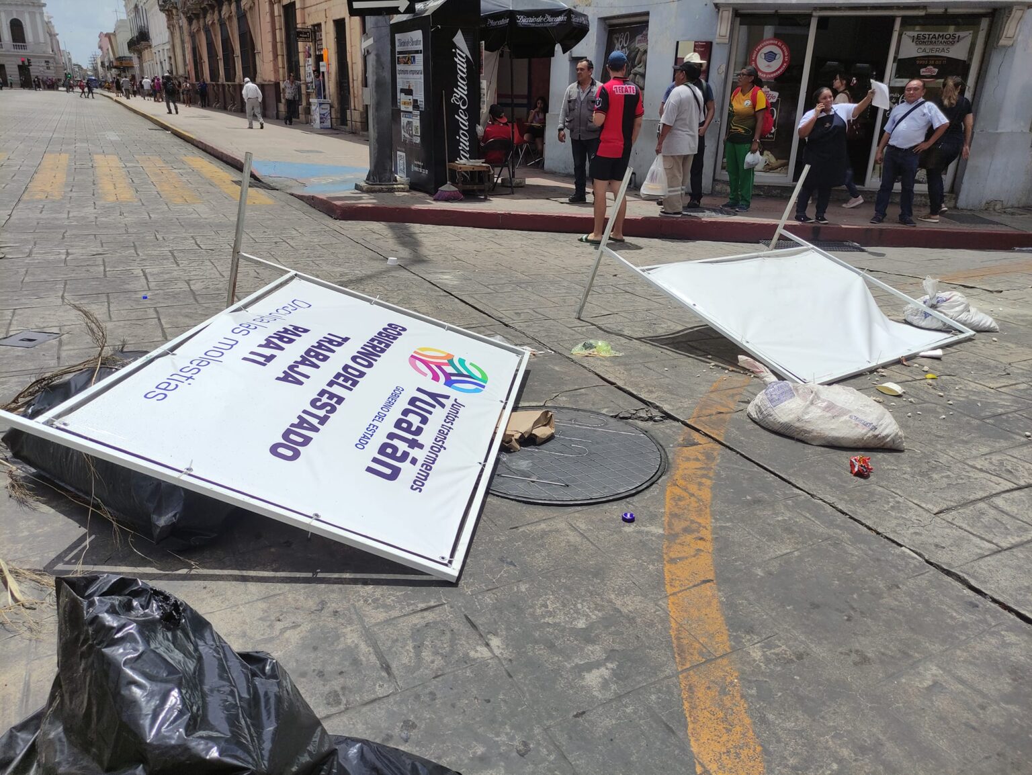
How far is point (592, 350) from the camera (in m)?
5.152
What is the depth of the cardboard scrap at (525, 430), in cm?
373.8
